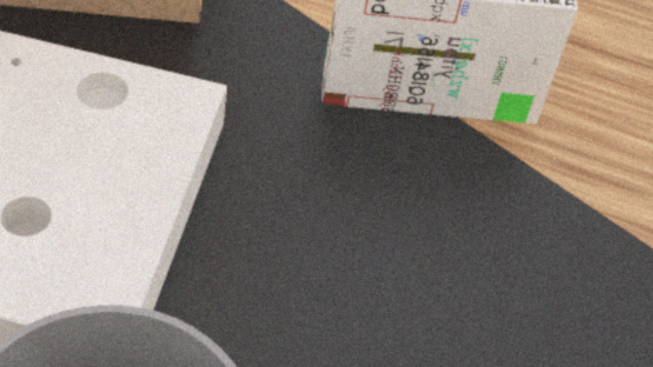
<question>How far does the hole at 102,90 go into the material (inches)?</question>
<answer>0.3</answer>
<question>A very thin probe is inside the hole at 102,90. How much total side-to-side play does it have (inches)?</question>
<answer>0.7</answer>
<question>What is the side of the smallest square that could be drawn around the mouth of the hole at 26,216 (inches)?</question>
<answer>0.6</answer>
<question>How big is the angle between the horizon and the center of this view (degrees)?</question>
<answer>50</answer>
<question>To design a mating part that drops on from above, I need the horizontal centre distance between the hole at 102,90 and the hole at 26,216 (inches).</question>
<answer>2.4</answer>
